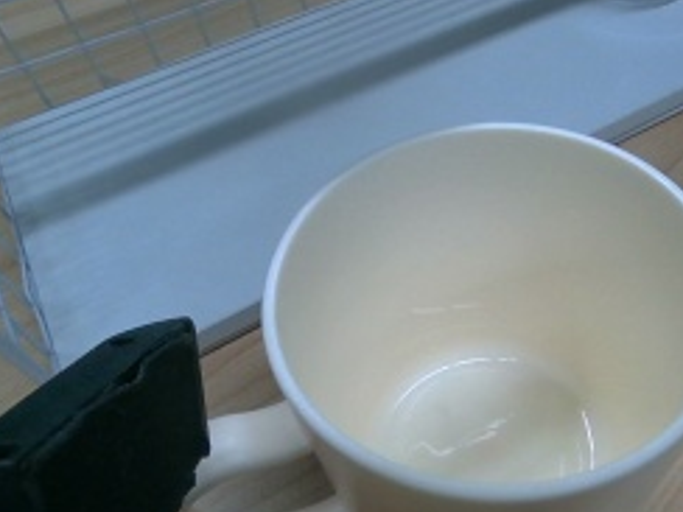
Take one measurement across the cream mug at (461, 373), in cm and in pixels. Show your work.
Physical span ≈ 7.1 cm
Opposite edges: (265, 298), (672, 455)
Apparent span = √((672 − 265)² + (455 − 298)²) = 436 px
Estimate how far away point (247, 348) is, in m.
0.21
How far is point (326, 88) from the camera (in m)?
0.27
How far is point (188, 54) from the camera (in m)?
0.31
